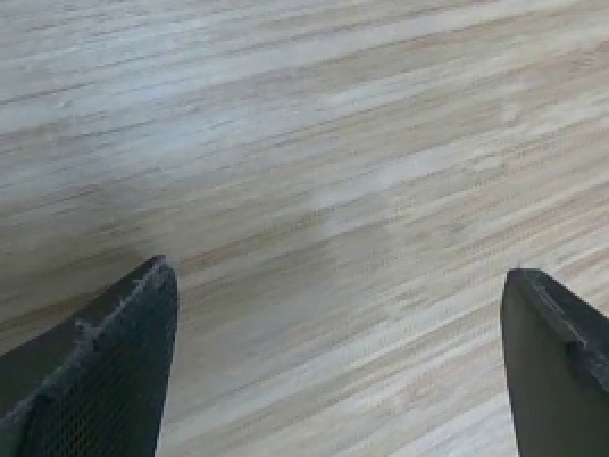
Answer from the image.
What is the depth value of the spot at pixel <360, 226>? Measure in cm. 17.5 cm
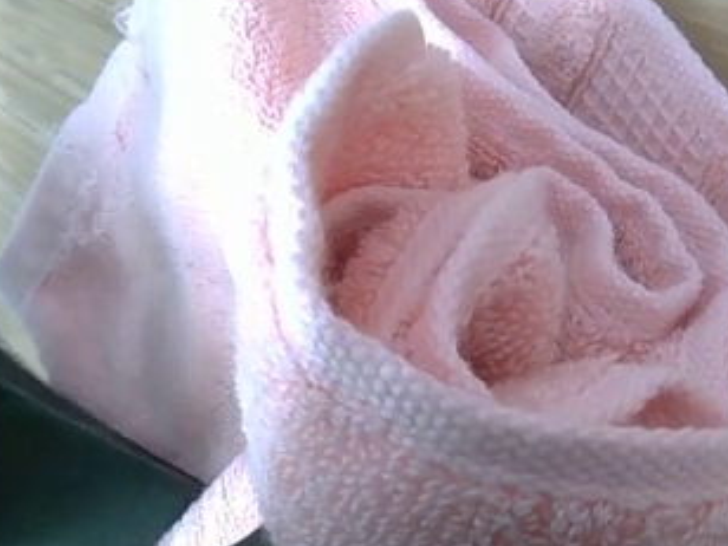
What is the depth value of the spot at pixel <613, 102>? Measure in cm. 14.3 cm
